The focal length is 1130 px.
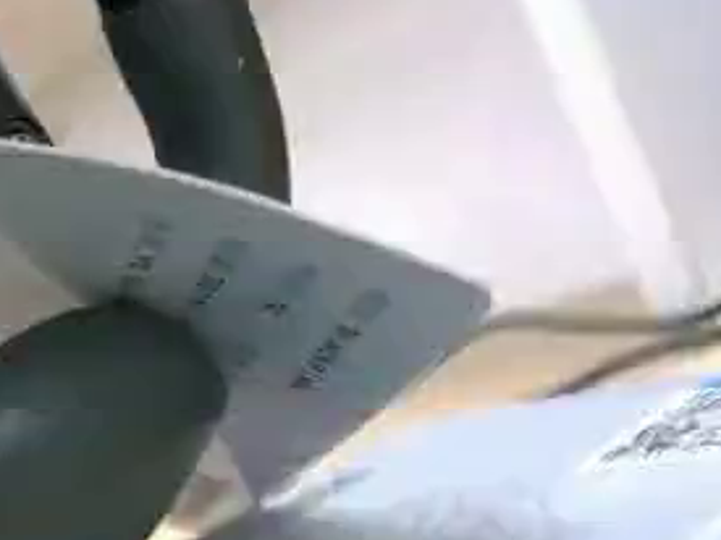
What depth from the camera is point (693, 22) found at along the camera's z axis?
35.3cm

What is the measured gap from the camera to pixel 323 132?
1.962 feet

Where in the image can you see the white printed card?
(150, 289)

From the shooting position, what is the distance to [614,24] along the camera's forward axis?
12.76 inches

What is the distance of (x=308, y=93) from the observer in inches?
23.55

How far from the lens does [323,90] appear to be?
23.22 inches

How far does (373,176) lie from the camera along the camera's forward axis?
58.4cm
